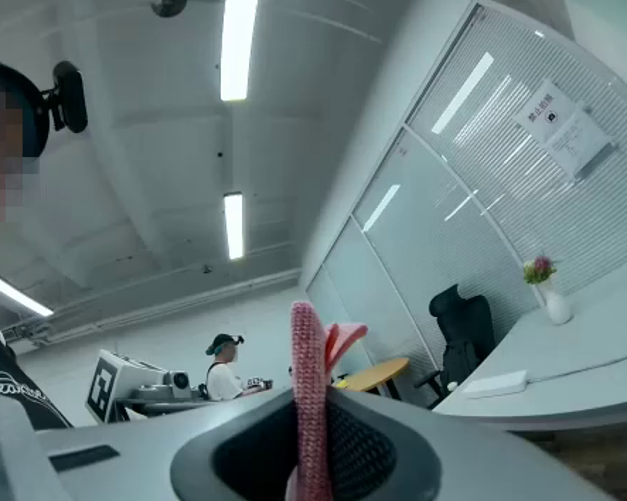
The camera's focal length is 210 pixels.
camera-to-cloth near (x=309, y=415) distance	0.08 metres
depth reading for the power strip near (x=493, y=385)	0.49 metres
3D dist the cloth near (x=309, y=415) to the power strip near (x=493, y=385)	0.81 metres
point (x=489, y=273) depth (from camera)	1.28 metres
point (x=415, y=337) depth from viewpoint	2.04 metres
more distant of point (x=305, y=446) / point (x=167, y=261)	point (x=167, y=261)
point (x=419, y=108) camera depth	1.54 metres
